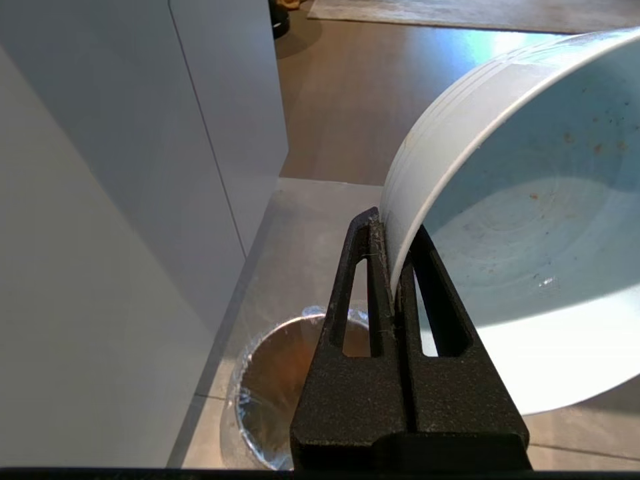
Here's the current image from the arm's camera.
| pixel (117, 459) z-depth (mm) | 489 |
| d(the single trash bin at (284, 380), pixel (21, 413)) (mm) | 271 |
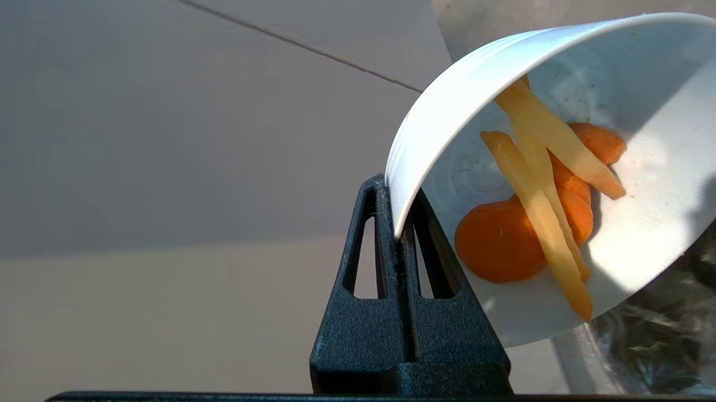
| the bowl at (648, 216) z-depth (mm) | 167 |
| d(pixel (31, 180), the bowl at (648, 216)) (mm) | 299 |
